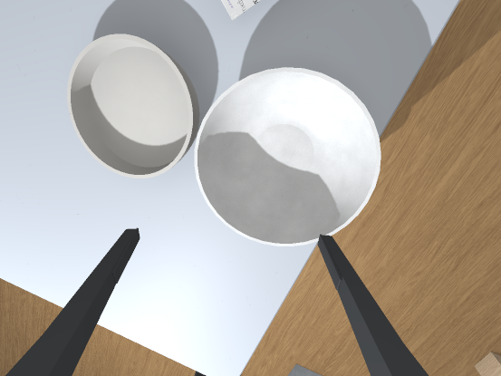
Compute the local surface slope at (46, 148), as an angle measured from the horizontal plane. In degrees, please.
approximately 0°

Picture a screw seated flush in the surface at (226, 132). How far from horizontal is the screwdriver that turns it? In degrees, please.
approximately 39°

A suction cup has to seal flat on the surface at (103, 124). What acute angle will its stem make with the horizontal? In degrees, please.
approximately 90°

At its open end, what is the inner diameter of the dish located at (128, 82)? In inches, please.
approximately 5 in

